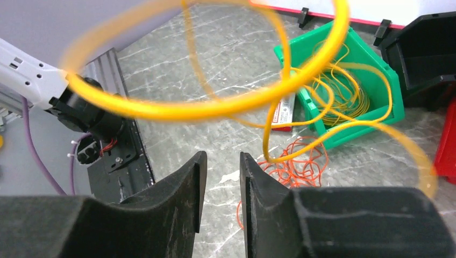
- Where should a robot be, left or right of the whiteboard at (368, 16), to pull it away from the side edge of the picture it's nearest?
- left
- Say someone nudges the black bin at (418, 48) straight away from the middle of the picture. Would it slide left or right?
- right
- I want a half-size crop that excludes the part of the green bin at (363, 56). Which half do I discard, left or right?
- right
- To find the whiteboard at (368, 16) in a copy of this photo rotated 180 degrees, should you look on the right or left?
- left
- With columns numbered from the left edge, is the column shift that would bring the black bin at (418, 48) to the centre negative or positive?
- negative
